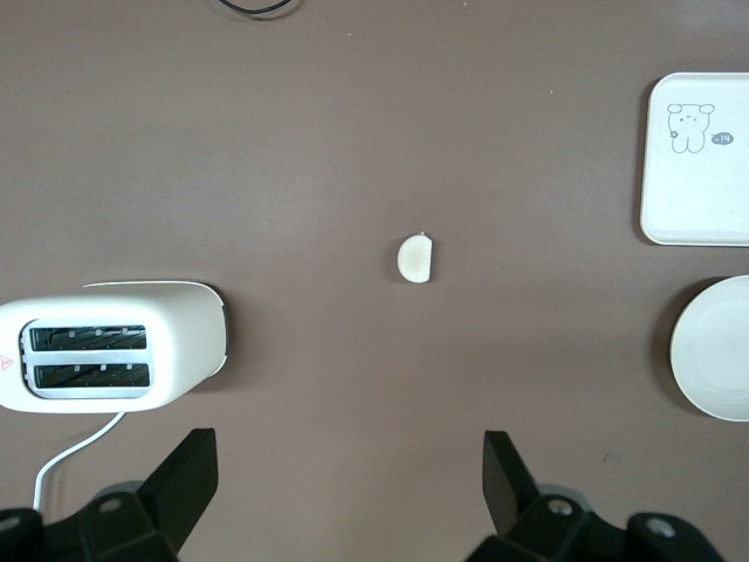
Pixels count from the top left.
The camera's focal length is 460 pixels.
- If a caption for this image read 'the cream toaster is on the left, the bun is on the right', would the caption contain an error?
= no
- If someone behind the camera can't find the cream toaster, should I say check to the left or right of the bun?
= left
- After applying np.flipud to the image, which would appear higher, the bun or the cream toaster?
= the cream toaster
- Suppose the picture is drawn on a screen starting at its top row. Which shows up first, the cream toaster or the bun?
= the bun
